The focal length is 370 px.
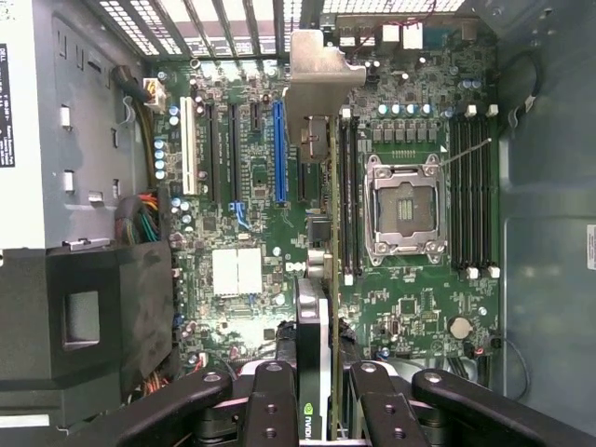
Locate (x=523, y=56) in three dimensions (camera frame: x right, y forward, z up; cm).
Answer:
(18.9, 30.2, 14.3)

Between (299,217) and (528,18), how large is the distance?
0.764 feet

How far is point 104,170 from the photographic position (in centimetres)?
26.2

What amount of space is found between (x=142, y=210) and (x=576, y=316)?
1.084 feet

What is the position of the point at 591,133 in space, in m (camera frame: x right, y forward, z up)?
(0.192, 0.236, 0.061)

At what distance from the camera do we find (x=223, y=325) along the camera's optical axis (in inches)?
13.47

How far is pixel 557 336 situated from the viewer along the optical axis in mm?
273

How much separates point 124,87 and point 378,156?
0.220 metres

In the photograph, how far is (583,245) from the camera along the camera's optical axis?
0.249 meters

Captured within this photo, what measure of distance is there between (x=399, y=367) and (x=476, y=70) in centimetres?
29.0

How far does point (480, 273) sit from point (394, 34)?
22.4cm

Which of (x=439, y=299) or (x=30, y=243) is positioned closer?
(x=30, y=243)

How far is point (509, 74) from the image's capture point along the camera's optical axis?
0.322 metres

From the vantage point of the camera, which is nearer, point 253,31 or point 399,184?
point 253,31

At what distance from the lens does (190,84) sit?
13.15 inches

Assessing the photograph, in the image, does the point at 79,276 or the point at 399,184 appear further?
the point at 399,184

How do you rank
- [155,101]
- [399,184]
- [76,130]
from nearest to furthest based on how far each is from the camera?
[76,130] < [155,101] < [399,184]

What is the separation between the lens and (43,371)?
19.5 centimetres

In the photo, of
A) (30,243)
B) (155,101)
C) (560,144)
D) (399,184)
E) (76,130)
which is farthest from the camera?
(399,184)

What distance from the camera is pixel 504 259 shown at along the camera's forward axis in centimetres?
34.1

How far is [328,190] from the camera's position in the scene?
13.41 inches

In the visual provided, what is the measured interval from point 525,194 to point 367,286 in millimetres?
159

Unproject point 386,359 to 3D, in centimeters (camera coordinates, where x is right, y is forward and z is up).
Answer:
(8.2, 33.6, -12.2)
